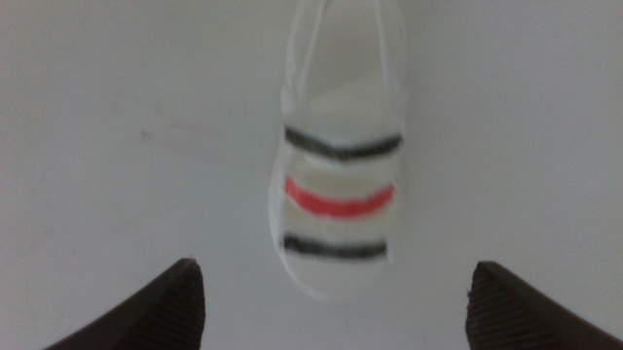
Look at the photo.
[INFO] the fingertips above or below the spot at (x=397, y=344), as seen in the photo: above
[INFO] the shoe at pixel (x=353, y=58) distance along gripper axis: 9.0 cm
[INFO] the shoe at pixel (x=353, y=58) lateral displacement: right 1.2 cm
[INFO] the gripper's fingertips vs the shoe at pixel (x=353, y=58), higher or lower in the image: lower
